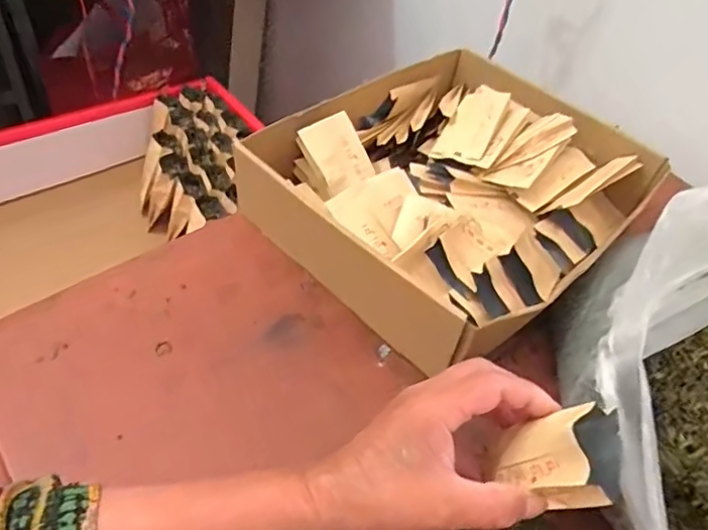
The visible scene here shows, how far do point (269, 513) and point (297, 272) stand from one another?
0.244 meters

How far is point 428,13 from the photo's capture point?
104.7 centimetres

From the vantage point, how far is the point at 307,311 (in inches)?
19.12

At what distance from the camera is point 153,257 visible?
1.712ft

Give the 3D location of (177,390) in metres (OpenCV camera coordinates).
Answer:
(-0.134, 0.095, 0.431)

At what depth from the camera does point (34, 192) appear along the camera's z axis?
2.475 ft

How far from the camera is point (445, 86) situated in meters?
0.649

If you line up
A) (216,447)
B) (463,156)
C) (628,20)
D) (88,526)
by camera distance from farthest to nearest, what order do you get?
(628,20) > (463,156) > (216,447) > (88,526)

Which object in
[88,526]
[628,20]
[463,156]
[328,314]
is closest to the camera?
[88,526]

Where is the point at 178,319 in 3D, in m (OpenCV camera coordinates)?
(-0.145, 0.045, 0.472)

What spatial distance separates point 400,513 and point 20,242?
615mm

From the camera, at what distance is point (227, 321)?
18.77 inches

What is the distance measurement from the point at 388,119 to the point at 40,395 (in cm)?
39.7

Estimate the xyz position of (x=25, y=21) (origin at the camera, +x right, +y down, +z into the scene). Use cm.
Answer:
(-43.7, -32.4, 75.9)

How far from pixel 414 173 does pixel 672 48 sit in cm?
43.5

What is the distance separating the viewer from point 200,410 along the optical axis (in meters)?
0.430

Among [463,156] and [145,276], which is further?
[463,156]

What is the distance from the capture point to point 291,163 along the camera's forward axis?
566 mm

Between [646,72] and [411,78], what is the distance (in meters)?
0.365

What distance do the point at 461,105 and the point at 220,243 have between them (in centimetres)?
29.4

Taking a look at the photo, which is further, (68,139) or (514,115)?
(68,139)

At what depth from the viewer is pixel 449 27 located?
41.73 inches

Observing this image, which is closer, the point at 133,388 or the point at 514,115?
the point at 133,388
